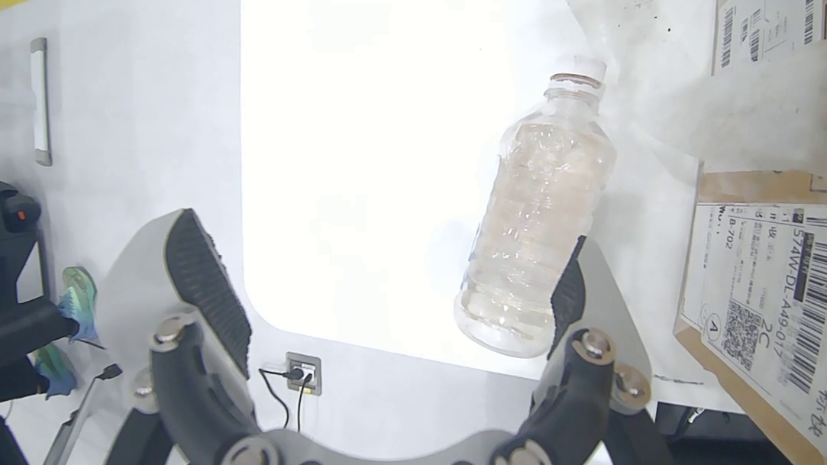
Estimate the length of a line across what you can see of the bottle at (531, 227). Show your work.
True size: about 17.8 cm
Edges: (490, 348), (590, 59)
Size in pixels = sqrt((590 - 490)^2 + (348 - 59)^2) = 306 px
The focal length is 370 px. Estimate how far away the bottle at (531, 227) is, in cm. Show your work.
Distance from the camera = focal length * true size / size in pixels = 370 * 17.8 / 306 = 21.5 cm
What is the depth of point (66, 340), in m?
1.406
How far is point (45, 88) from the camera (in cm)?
130.0
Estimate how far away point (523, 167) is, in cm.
20.7
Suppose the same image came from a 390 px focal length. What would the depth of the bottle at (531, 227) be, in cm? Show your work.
Distance from the camera = focal length * true size / size in pixels = 390 * 17.8 / 306 = 22.7 cm
